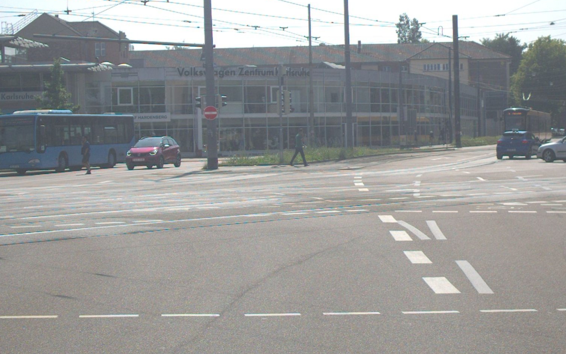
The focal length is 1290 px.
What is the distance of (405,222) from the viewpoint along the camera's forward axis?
70.2 feet

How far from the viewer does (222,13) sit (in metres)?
55.4

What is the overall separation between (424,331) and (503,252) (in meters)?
6.85

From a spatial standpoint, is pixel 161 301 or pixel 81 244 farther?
pixel 81 244

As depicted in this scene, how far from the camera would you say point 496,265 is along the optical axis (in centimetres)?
1556

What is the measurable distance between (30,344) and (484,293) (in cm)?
507

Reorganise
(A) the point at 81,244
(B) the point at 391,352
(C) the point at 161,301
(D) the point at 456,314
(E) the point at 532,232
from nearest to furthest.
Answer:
1. (B) the point at 391,352
2. (D) the point at 456,314
3. (C) the point at 161,301
4. (A) the point at 81,244
5. (E) the point at 532,232

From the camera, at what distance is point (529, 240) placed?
18315 millimetres

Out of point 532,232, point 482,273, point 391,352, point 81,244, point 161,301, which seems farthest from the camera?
point 532,232

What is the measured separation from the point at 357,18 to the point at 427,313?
66.4 metres

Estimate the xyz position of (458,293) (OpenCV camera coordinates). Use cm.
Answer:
(176, 115, 1291)

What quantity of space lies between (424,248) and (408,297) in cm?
502

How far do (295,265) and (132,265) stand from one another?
1975 millimetres

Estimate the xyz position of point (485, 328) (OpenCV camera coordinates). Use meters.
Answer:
(1.63, 1.21, 10.41)

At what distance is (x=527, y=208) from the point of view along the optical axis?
79.8ft

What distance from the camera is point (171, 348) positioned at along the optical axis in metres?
9.51

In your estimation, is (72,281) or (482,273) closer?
(72,281)

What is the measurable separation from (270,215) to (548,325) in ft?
41.9

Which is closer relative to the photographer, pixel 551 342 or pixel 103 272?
pixel 551 342

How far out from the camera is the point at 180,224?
21.4 m

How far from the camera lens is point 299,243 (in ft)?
59.5

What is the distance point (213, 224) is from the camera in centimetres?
2140

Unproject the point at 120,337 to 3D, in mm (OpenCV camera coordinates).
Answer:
(-1272, 1242, 10079)
